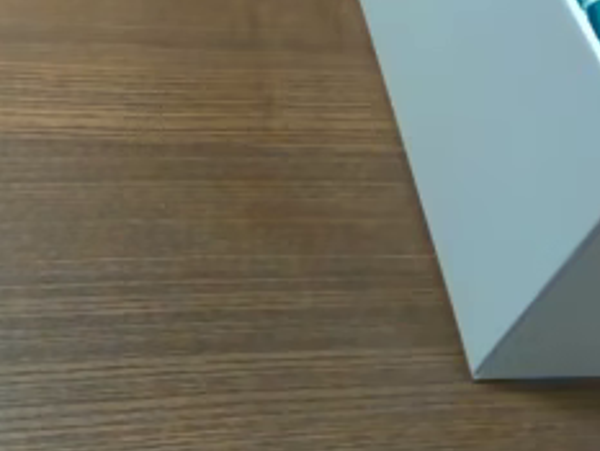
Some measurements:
- Which is closest to the camera between the spot at pixel (374, 256) and the spot at pixel (292, 398)? Reply in plain English.
- Of the spot at pixel (374, 256) and the spot at pixel (292, 398), the shallower in depth is the spot at pixel (292, 398).
- I'm wondering how far the spot at pixel (374, 256) is from the spot at pixel (220, 181). Reply in plain English.
- The spot at pixel (220, 181) and the spot at pixel (374, 256) are 2.2 inches apart.
- is the spot at pixel (220, 181) further away than 5.7 inches from cam
- Yes.
- does the camera sit more than 6 inches from the spot at pixel (459, 179)
- Yes.
